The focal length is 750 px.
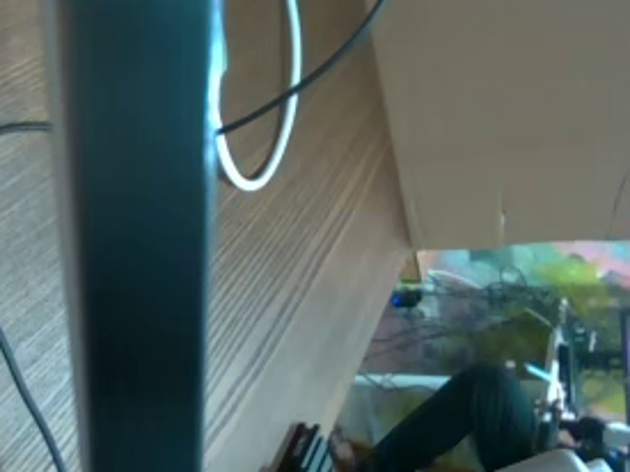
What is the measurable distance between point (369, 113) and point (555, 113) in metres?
0.189

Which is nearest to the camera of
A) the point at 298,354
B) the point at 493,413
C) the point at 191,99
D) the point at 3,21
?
the point at 191,99

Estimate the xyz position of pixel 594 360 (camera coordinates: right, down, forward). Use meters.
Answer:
(0.808, 0.374, 2.377)

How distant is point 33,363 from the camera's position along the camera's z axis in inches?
14.01

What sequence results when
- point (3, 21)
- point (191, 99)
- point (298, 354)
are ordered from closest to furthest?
point (191, 99), point (3, 21), point (298, 354)

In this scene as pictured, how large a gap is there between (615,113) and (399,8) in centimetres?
24.2

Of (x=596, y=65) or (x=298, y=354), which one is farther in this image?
(x=596, y=65)

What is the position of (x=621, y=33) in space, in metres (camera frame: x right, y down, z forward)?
(0.285, -0.192, 0.777)

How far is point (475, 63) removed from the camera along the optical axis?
832mm

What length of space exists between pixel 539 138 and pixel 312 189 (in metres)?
0.299

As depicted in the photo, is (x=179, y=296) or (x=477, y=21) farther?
(x=477, y=21)

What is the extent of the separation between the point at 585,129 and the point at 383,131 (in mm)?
206

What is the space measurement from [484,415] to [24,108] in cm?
148.8

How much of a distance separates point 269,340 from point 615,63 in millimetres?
453

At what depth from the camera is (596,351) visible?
93.86 inches

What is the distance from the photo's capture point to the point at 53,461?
36.6cm

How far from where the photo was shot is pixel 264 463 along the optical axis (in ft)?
1.926

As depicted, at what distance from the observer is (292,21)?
2.160 ft

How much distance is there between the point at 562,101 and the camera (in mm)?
831

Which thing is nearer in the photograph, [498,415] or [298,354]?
[298,354]

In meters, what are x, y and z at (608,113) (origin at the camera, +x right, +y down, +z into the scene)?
(0.290, -0.123, 0.824)

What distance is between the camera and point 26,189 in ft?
1.168

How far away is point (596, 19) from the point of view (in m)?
0.776
